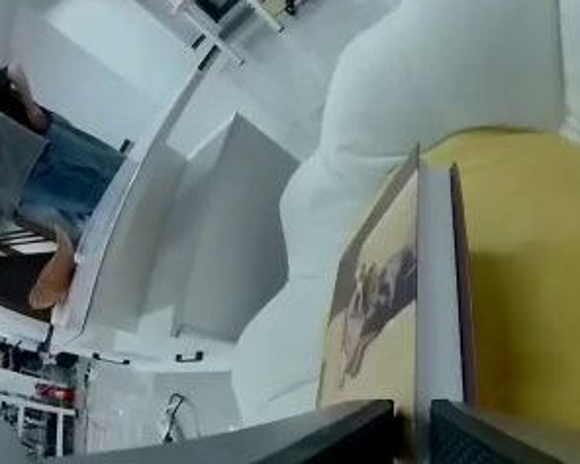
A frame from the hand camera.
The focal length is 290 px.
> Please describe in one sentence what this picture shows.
A tilted wrist-camera view shows a gripper at a book standing on end in front of a yellow surface and white upholstery, with a person and white furniture in the background.
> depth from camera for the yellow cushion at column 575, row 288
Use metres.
approx. 0.139 m
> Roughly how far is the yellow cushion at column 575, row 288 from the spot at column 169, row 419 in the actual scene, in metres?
approx. 1.219 m
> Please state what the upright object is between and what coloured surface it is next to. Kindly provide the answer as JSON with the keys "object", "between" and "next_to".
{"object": "book", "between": "gripper jaws", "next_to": "yellow surface"}
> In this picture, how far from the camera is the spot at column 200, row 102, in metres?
approx. 3.215 m
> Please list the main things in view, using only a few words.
Book, gripper jaws, yellow cushion, white upholstery, person, white furniture
